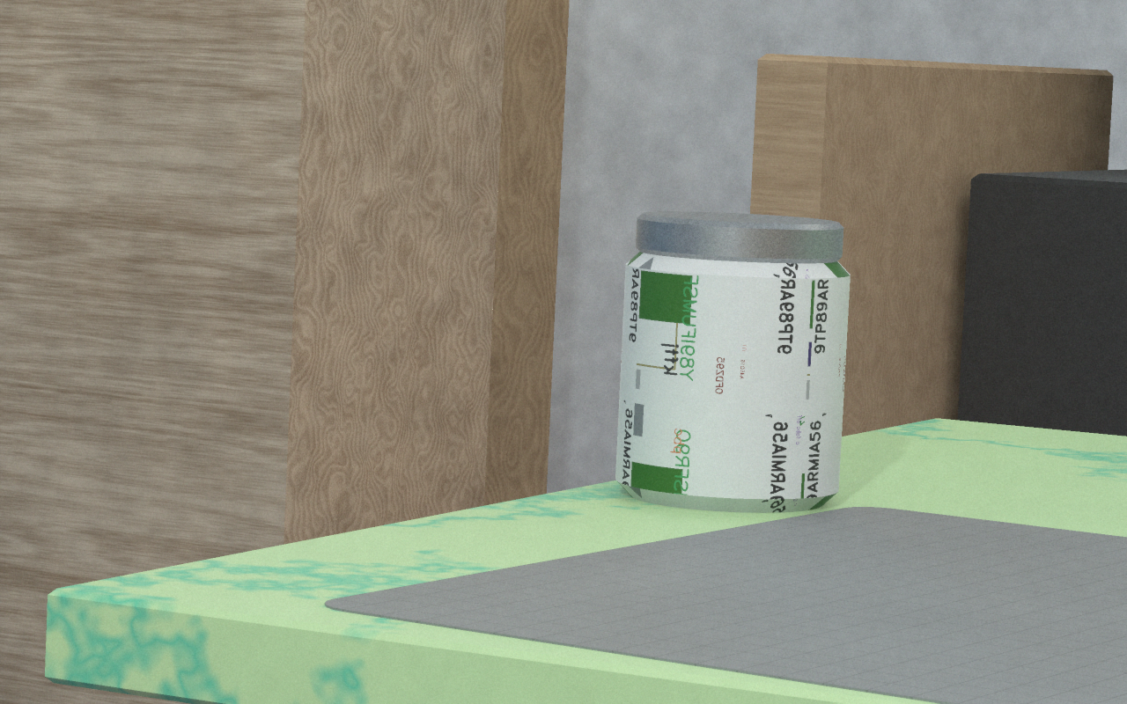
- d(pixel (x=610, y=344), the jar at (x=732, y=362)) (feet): 8.3
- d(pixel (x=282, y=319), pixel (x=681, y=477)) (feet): 3.9
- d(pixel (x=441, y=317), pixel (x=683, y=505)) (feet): 4.4
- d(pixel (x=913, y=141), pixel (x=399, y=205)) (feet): 1.5
